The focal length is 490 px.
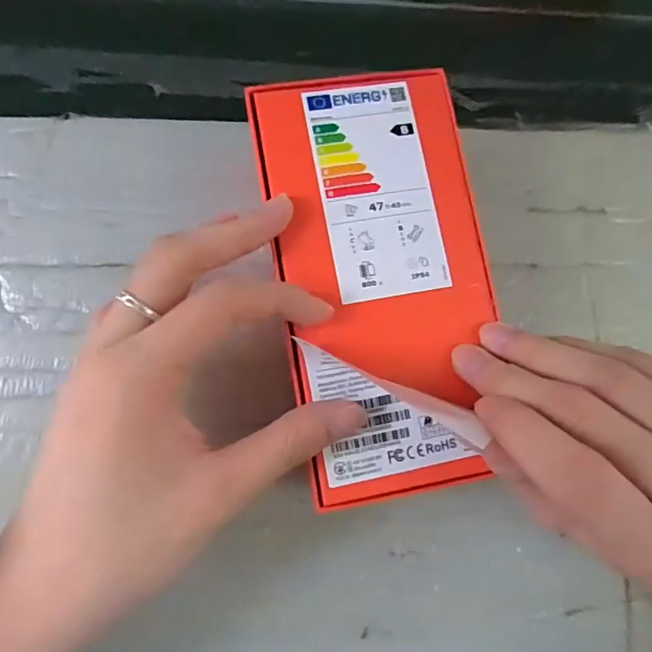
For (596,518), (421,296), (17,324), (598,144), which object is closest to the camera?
(596,518)

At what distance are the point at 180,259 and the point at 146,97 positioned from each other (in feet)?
0.469

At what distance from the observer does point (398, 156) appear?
0.217m

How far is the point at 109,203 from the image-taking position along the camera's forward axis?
0.257 m

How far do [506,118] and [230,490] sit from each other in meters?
0.260

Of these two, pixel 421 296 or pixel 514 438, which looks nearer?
pixel 514 438

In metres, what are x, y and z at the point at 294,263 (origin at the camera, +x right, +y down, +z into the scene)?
(-0.013, -0.026, 0.207)

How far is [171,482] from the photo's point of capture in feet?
0.533

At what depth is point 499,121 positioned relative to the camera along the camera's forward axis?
0.962 ft

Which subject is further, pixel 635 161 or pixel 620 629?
pixel 635 161

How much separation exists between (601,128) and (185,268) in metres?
0.259

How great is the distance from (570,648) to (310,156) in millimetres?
275

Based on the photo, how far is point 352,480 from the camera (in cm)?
19.6

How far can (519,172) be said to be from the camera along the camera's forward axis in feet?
0.951

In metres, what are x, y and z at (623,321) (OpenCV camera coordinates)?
(0.166, -0.002, 0.276)

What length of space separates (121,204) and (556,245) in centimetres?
24.1

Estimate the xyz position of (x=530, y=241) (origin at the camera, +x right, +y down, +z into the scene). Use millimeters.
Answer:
(117, -48, 282)

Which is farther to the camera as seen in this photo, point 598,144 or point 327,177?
point 598,144

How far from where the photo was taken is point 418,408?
201 millimetres

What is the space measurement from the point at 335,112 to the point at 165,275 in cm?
10.5

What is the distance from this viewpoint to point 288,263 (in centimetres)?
20.6

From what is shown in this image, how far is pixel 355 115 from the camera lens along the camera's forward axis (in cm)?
21.8

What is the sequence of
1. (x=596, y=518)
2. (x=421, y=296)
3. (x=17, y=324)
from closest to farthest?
(x=596, y=518), (x=421, y=296), (x=17, y=324)
